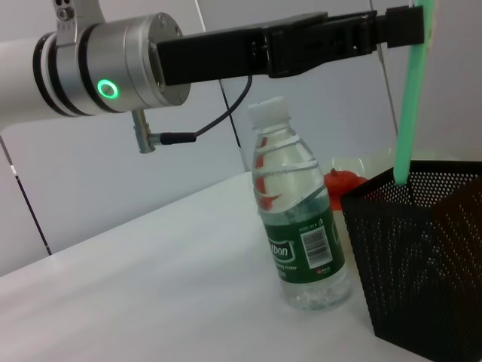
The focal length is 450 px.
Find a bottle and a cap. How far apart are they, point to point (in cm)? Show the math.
Bottle: at (291, 196), depth ~ 35.8 cm
Cap: at (272, 112), depth ~ 35.3 cm
Gap in the image plane ~ 6.7 cm
Depth gap = 35.8 - 35.3 = 0.5 cm
Distance = sqrt(gap in the image plane**2 + depth gap**2) = sqrt(6.7**2 + 0.5**2) = 6.7 cm
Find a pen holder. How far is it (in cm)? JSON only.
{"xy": [416, 231], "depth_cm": 26.2}
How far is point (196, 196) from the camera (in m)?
0.878
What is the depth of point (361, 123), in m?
0.644
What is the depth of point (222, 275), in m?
0.507
